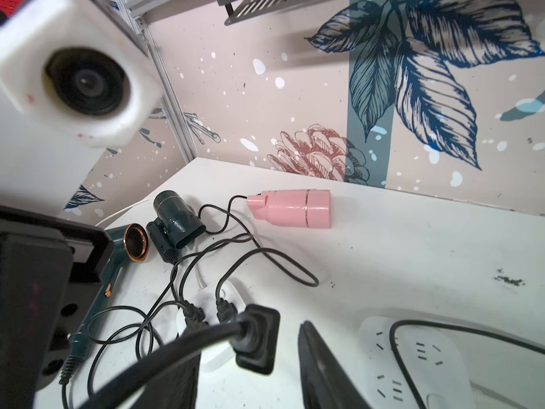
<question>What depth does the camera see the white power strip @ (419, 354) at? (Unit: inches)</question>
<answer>10.4</answer>
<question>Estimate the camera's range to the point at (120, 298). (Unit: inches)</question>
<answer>15.9</answer>
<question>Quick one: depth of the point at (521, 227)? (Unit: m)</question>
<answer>0.393</answer>
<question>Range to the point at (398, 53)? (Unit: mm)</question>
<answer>402</answer>
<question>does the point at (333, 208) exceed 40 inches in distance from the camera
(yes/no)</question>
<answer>no</answer>
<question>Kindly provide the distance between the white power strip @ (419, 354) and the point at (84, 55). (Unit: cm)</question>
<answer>34.7</answer>
